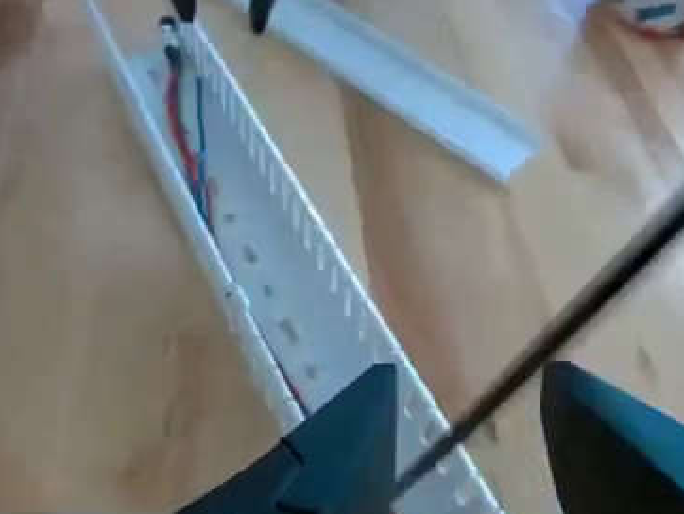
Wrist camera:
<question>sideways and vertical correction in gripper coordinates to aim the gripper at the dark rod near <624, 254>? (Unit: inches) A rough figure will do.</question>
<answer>4 in to the right and 2 in down</answer>
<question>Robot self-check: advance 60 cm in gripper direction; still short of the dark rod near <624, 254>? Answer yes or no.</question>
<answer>No</answer>
